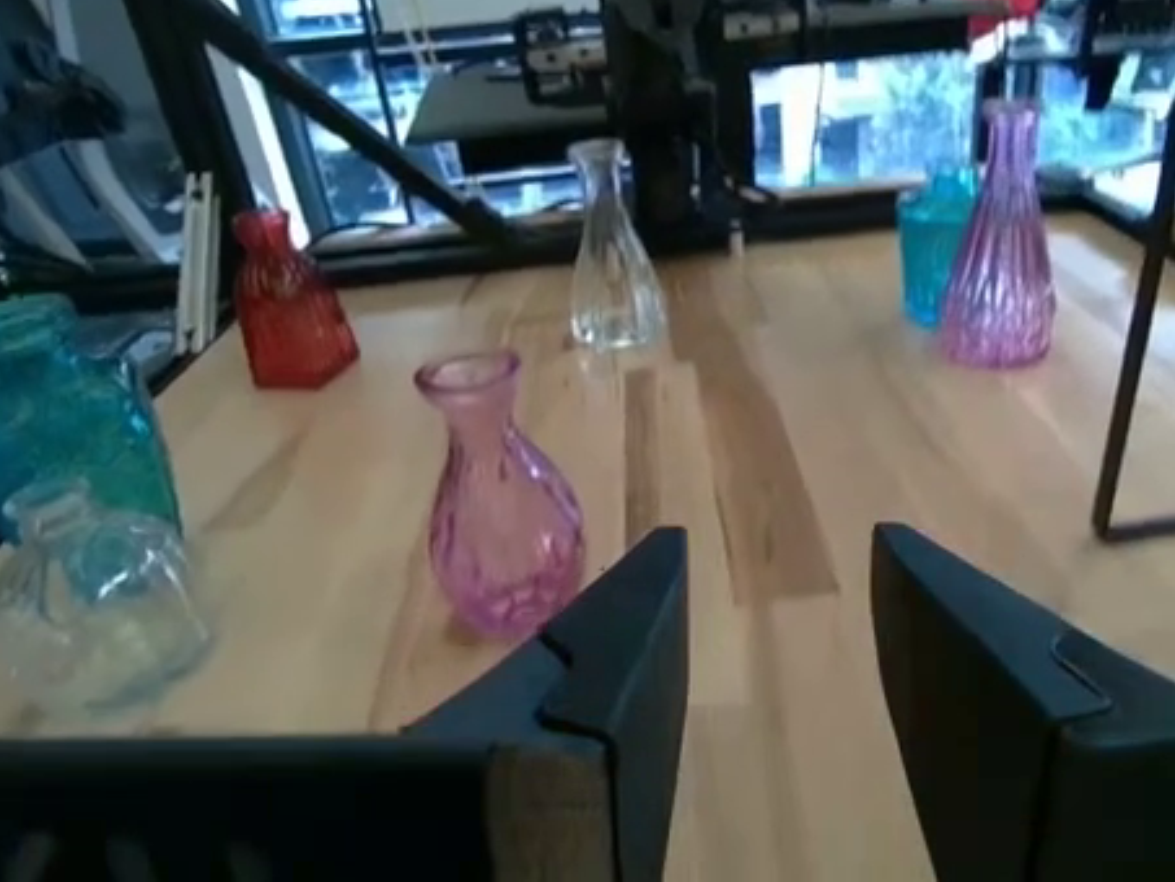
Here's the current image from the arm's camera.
Prompt: The ribbed red vase at pixel (291, 320): how wide? Use centimetres. Number only.
Response: 5.7

Prompt: Please tell me how long the ribbed red vase at pixel (291, 320) is. Use centimetres. Number only.
Response: 11.5

Prompt: between the pink bottle-like vase at pixel (507, 522) and the ribbed red vase at pixel (291, 320) which is further from camera
Response: ribbed red vase

